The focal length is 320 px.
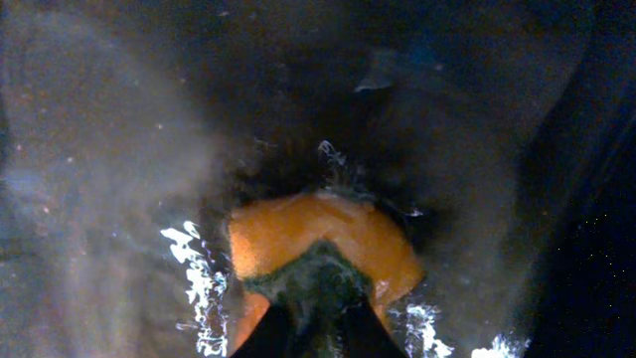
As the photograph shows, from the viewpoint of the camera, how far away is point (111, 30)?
0.234 feet

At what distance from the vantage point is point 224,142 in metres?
0.078

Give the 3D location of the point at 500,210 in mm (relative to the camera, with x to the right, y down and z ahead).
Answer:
(47, 8, 83)

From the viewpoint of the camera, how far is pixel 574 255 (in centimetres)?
8.7

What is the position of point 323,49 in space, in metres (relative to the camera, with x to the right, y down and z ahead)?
(0.001, -0.029, 0.072)

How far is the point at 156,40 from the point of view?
0.072 m

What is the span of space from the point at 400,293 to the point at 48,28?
0.103m

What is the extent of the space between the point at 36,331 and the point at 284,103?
0.349ft

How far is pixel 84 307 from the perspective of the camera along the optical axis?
0.317ft

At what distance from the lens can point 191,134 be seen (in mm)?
78

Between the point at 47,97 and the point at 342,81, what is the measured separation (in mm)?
71

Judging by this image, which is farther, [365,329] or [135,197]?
[135,197]

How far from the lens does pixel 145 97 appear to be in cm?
7.6

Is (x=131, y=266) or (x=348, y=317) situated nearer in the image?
(x=348, y=317)

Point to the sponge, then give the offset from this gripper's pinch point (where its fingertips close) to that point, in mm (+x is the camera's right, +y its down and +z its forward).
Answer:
(297, 234), offset (-4, -21, -18)

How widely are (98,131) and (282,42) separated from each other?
0.050 metres

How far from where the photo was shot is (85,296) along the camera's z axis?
0.313 ft
